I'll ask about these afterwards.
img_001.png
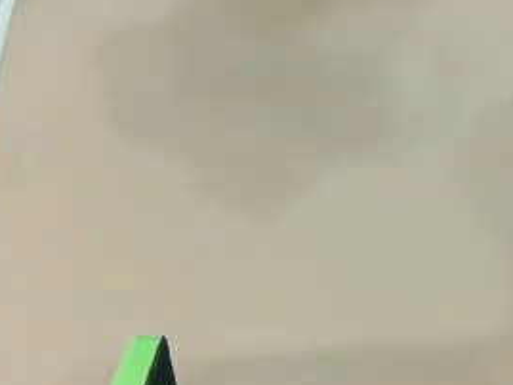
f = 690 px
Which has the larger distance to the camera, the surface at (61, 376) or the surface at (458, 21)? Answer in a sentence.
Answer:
The farther one is the surface at (458, 21).
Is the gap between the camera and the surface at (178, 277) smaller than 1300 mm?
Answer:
yes
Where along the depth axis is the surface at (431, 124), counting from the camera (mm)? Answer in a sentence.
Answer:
The depth is 598 mm.
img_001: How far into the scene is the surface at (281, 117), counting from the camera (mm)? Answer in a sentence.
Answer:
The camera is 617 mm from the surface at (281, 117).
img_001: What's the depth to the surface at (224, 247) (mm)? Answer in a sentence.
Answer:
It's 566 mm away.
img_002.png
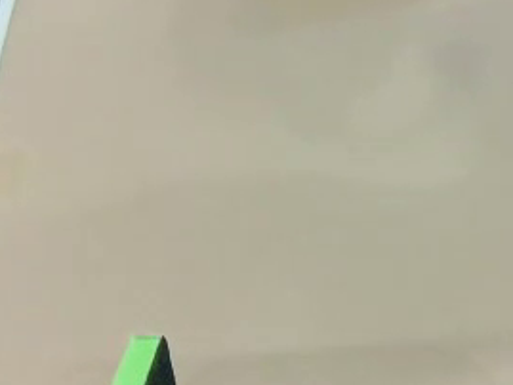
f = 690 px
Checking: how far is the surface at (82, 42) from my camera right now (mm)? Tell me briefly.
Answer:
Close to 683 mm.
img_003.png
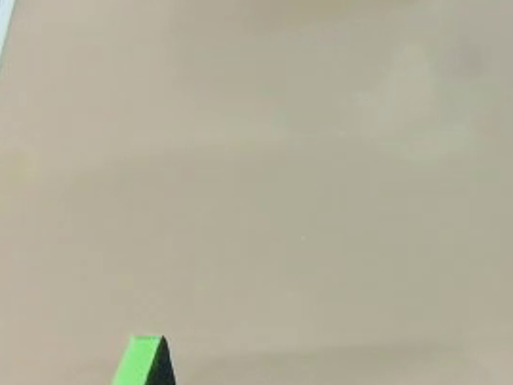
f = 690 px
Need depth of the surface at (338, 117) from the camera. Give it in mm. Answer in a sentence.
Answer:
It's roughly 610 mm from the lens.
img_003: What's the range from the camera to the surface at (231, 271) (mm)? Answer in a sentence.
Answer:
It's roughly 555 mm from the lens.
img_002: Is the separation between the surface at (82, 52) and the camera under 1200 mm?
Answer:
yes
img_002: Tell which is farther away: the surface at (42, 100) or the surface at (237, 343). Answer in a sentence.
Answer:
The surface at (42, 100) is the more distant one.
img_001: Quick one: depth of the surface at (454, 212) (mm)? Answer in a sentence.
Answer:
Its depth is about 556 mm.
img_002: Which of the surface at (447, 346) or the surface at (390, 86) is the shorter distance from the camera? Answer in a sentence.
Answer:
The surface at (447, 346) sits closer.
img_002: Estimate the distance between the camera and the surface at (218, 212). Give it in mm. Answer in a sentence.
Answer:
It's roughly 581 mm from the lens.
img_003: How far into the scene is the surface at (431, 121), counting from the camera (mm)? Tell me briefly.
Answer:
599 mm or so.
